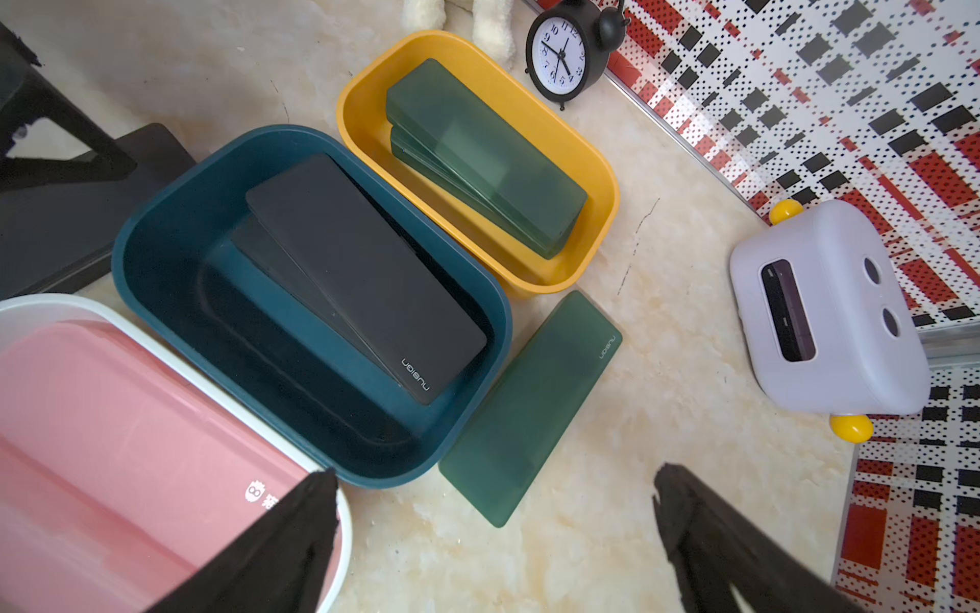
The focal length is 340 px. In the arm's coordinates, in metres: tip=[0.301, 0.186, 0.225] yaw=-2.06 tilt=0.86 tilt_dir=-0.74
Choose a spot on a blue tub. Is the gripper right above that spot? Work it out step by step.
Blue tub: pixel (189, 284)
Where the gripper would land: (432, 462)
Error right in the picture: about -0.191 m
Error up in the picture: about 0.117 m
Picture right, in the arm's axes = (cos(yaw), sin(yaw)) = (cos(-2.06), sin(-2.06)) = (-0.470, -0.883)
Picture up, in the arm's axes = (-sin(yaw), cos(yaw)) = (0.883, -0.470)
Move = error right * picture right + error up * picture up = -0.191 * (-0.470, -0.883) + 0.117 * (0.883, -0.470) = (0.193, 0.114) m
Goal = tip + move = (0.301, 0.186) + (0.193, 0.114) = (0.494, 0.300) m
Length of the move = sqrt(0.193^2 + 0.114^2) = 0.224 m
Lined up (within 0.02 m)? 0.224 >= 0.02, so no
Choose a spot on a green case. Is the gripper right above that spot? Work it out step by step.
Green case: pixel (491, 465)
Where the gripper would land: (432, 462)
Error right in the picture: about 0.052 m
Error up in the picture: about -0.003 m
Picture right, in the arm's axes = (cos(yaw), sin(yaw)) = (cos(-2.06), sin(-2.06)) = (-0.470, -0.883)
Picture up, in the arm's axes = (-sin(yaw), cos(yaw)) = (0.883, -0.470)
Move = error right * picture right + error up * picture up = 0.052 * (-0.470, -0.883) + (-0.003) * (0.883, -0.470) = (-0.027, -0.045) m
Goal = tip + move = (0.301, 0.186) + (-0.027, -0.045) = (0.274, 0.141) m
Length of the move = sqrt((-0.027)^2 + (-0.045)^2) = 0.052 m
Lined up (within 0.02 m)? 0.052 >= 0.02, so no
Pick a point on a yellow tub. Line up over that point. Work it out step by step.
Yellow tub: pixel (546, 271)
Where the gripper would land: (432, 462)
Error right in the picture: about 0.112 m
Error up in the picture: about 0.169 m
Picture right, in the arm's axes = (cos(yaw), sin(yaw)) = (cos(-2.06), sin(-2.06)) = (-0.470, -0.883)
Picture up, in the arm's axes = (-sin(yaw), cos(yaw)) = (0.883, -0.470)
Move = error right * picture right + error up * picture up = 0.112 * (-0.470, -0.883) + 0.169 * (0.883, -0.470) = (0.097, -0.178) m
Goal = tip + move = (0.301, 0.186) + (0.097, -0.178) = (0.398, 0.008) m
Length of the move = sqrt(0.097^2 + (-0.178)^2) = 0.203 m
Lined up to begin with (within 0.02 m)? 0.203 >= 0.02, so no
